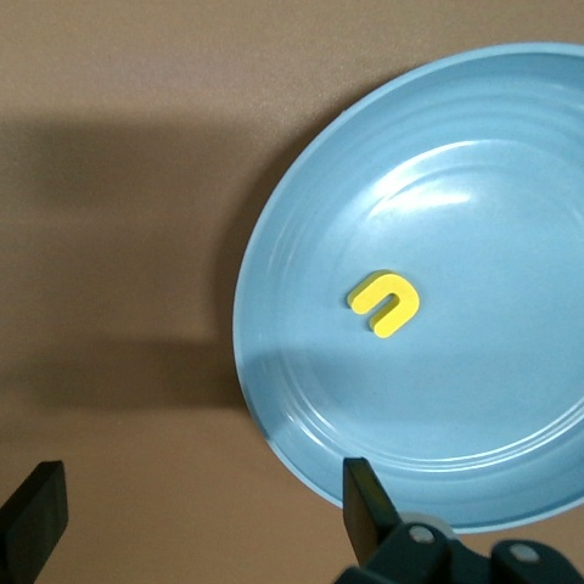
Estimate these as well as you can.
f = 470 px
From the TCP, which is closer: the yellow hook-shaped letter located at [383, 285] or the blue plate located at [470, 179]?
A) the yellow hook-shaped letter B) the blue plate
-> A) the yellow hook-shaped letter
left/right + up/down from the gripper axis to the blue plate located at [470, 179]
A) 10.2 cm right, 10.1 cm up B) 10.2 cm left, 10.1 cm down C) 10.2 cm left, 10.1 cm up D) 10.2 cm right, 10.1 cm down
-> A) 10.2 cm right, 10.1 cm up
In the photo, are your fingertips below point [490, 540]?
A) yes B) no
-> B) no
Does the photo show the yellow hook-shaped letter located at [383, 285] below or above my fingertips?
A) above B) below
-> A) above
